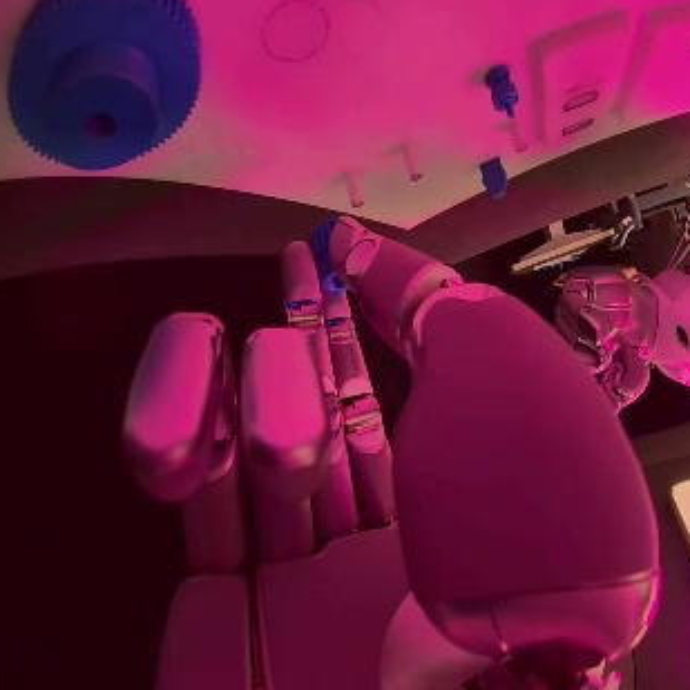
Q: How big is the depth gap between pixel column 487, row 226 and pixel column 396, row 72? Tell me briefly.
A: 0.330 m.
Q: Between pixel column 362, row 99 and pixel column 641, row 425, which is nearer the lens? Tell me briefly.
A: That's pixel column 362, row 99.
Q: How far away does pixel column 550, row 36 sit from the point where this was shot? Tell me briefly.
A: 0.088 m from the camera.
Q: Camera-to-pixel column 606, row 224 range? Tell me briefly.
A: Roughly 1.067 m from the viewpoint.
Q: Report the depth value at pixel column 298, row 195. Tell me briefly.
A: Approximately 0.194 m.
Q: Work out how far pixel column 641, row 425 is from pixel column 487, row 226. Tell me briefly.
A: Approximately 2.757 m.
Q: Estimate the real-world distance between pixel column 606, row 224 and pixel column 396, row 72. Tell me briefly.
A: Roughly 1.626 m.
